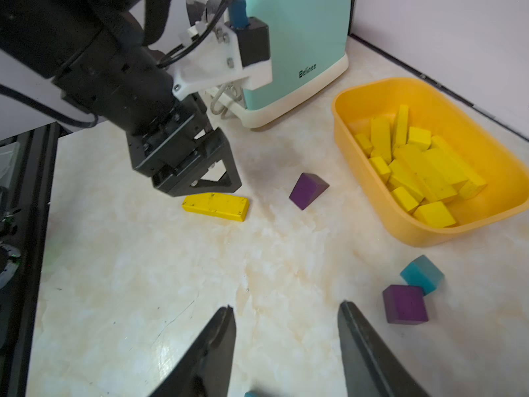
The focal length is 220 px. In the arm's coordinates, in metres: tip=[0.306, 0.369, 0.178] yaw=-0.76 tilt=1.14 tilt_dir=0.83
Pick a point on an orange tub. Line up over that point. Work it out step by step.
Orange tub: pixel (424, 237)
Spot straight below the gripper: (295, 355)
Offset right in the picture ≈ 0.139 m
Offset up in the picture ≈ 0.093 m
Picture right, in the arm's axes = (cos(yaw), sin(yaw)) = (cos(-0.76), sin(-0.76)) = (0.725, -0.689)
Picture up, in the arm's axes = (-sin(yaw), cos(yaw)) = (0.689, 0.725)
Move = offset right × picture right + offset up × picture up = 0.139 × (0.725, -0.689) + 0.093 × (0.689, 0.725) = (0.165, -0.028) m
Goal = tip + move = (0.306, 0.369) + (0.165, -0.028) = (0.471, 0.341) m
Length of the move = √(0.165² + (-0.028)²) = 0.167 m
Already lined up (within 0.02 m)? 0.167 ≥ 0.02, so no
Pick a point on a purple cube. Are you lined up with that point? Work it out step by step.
Purple cube: pixel (404, 304)
Spot straight below the gripper: (295, 355)
Offset right in the picture ≈ 0.107 m
Offset up in the picture ≈ 0.035 m
Picture right, in the arm's axes = (cos(yaw), sin(yaw)) = (cos(-0.76), sin(-0.76)) = (0.725, -0.689)
Picture up, in the arm's axes = (-sin(yaw), cos(yaw)) = (0.689, 0.725)
Move = offset right × picture right + offset up × picture up = 0.107 × (0.725, -0.689) + 0.035 × (0.689, 0.725) = (0.102, -0.048) m
Goal = tip + move = (0.306, 0.369) + (0.102, -0.048) = (0.408, 0.321) m
Length of the move = √(0.102² + (-0.048)²) = 0.113 m
Lined up (within 0.02 m)? 0.113 ≥ 0.02, so no
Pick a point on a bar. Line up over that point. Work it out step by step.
Bar: pixel (216, 205)
Spot straight below the gripper: (295, 355)
Offset right in the picture ≈ -0.106 m
Offset up in the picture ≈ 0.157 m
Picture right, in the arm's axes = (cos(yaw), sin(yaw)) = (cos(-0.76), sin(-0.76)) = (0.725, -0.689)
Picture up, in the arm's axes = (-sin(yaw), cos(yaw)) = (0.689, 0.725)
Move = offset right × picture right + offset up × picture up = -0.106 × (0.725, -0.689) + 0.157 × (0.689, 0.725) = (0.031, 0.187) m
Goal = tip + move = (0.306, 0.369) + (0.031, 0.187) = (0.337, 0.556) m
Length of the move = √(0.031² + 0.187²) = 0.190 m
Already lined up (within 0.02 m)? 0.190 ≥ 0.02, so no
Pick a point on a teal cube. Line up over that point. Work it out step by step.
Teal cube: pixel (422, 275)
Spot straight below the gripper: (295, 355)
Offset right in the picture ≈ 0.129 m
Offset up in the picture ≈ 0.059 m
Picture right, in the arm's axes = (cos(yaw), sin(yaw)) = (cos(-0.76), sin(-0.76)) = (0.725, -0.689)
Picture up, in the arm's axes = (-sin(yaw), cos(yaw)) = (0.689, 0.725)
Move = offset right × picture right + offset up × picture up = 0.129 × (0.725, -0.689) + 0.059 × (0.689, 0.725) = (0.134, -0.046) m
Goal = tip + move = (0.306, 0.369) + (0.134, -0.046) = (0.440, 0.323) m
Length of the move = √(0.134² + (-0.046)²) = 0.142 m
Already lined up (within 0.02 m)? 0.142 ≥ 0.02, so no
